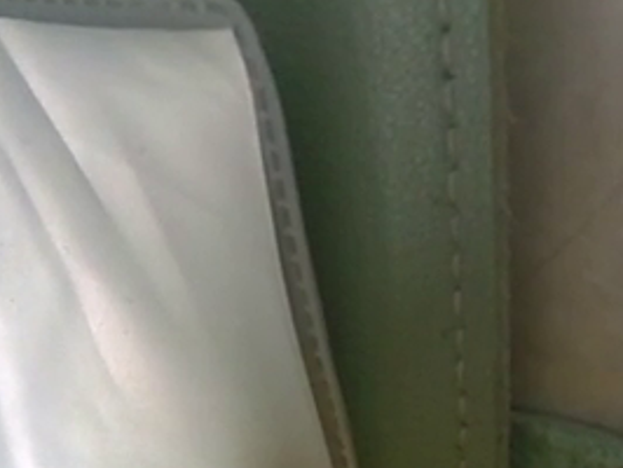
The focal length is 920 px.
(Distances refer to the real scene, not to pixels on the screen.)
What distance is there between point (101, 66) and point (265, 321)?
0.024 metres

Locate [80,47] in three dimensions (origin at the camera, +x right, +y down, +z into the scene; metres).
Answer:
(-0.018, -0.014, 0.071)

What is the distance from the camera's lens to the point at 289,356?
2.97 inches

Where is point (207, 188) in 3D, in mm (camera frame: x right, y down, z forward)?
(-8, -3, 72)

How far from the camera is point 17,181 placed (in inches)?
3.18

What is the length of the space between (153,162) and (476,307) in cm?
2.7

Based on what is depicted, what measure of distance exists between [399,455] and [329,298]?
0.049 feet

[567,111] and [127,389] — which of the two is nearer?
[567,111]

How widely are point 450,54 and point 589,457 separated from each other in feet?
0.107

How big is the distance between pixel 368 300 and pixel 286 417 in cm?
1.4

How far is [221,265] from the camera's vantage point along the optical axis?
74 mm

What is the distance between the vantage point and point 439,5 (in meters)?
0.062

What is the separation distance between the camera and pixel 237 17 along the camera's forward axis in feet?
0.215

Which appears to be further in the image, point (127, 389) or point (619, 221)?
point (127, 389)

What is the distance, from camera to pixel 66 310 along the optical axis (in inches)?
3.36

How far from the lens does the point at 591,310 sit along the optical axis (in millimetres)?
68

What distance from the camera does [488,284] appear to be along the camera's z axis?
0.068 m

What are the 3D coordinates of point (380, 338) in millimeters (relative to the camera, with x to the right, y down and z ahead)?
(5, 8, 73)

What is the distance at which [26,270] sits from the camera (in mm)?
85
